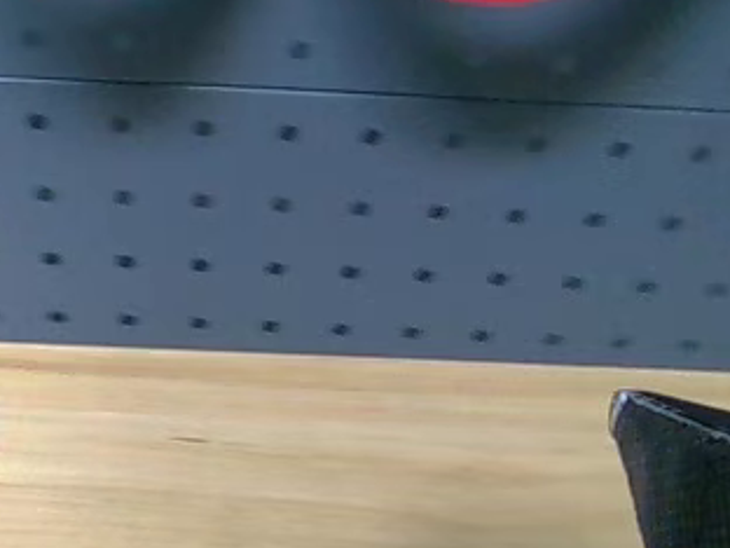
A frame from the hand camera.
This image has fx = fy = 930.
camera to the point at x=209, y=507 distance pls
Give it in cm.
25.1
camera to the point at x=403, y=396 distance pls
Give it in cm.
29.0
camera to the point at x=188, y=455 distance pls
Give it in cm.
26.3
camera to the point at x=111, y=90 distance pls
Give it in cm.
26.2
camera to the point at x=148, y=291 distance pls
Give it in cm.
29.9
camera to the point at x=684, y=111 distance pls
Give it in cm.
28.8
